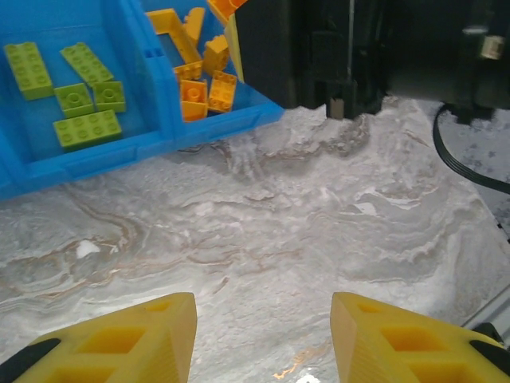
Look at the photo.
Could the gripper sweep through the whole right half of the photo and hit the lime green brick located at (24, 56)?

No.

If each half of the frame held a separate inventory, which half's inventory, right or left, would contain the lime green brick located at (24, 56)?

Left.

